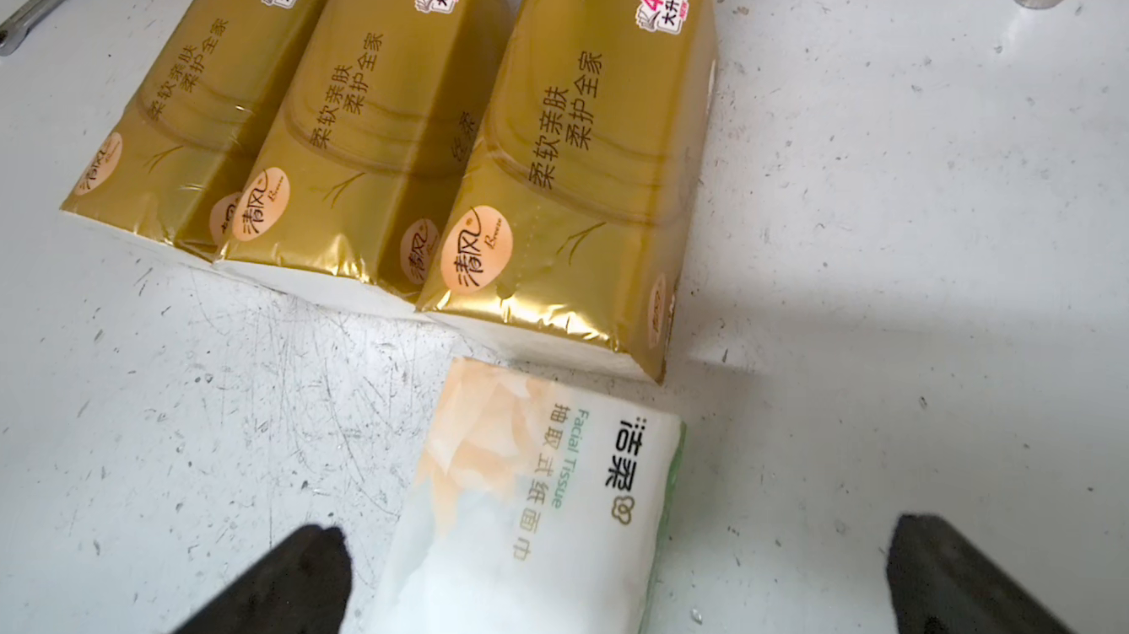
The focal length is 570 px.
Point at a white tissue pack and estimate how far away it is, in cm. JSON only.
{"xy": [505, 614], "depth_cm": 18.1}
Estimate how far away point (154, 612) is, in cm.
26.3
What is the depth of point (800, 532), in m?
0.219
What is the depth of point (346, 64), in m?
0.260
